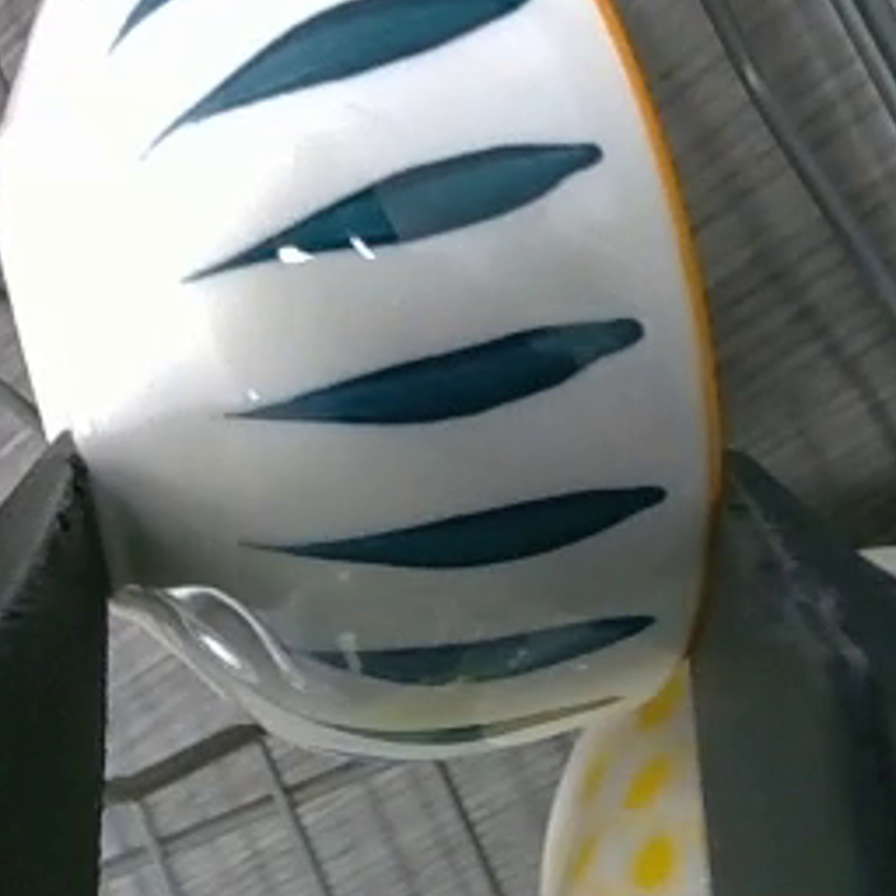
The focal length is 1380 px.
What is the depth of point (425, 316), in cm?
11.6
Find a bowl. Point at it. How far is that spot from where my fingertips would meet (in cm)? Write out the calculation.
Where the fingertips would meet: pixel (434, 480), depth ≈ 14.9 cm
Bowl: pixel (341, 218), depth ≈ 11.6 cm
Ahead = object depth − fingertip depth = 11.6 − 14.9 = -3.3 cm
Right of the fingertips ≈ -0.7 cm
Down from the fingertips ≈ -2.6 cm
Total distance = √(ahead² + right² + down²) = √((-3.3)² + (-0.7)² + (-2.6)²) = 4.3 cm
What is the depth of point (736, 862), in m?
0.114
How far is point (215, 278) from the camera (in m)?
0.119
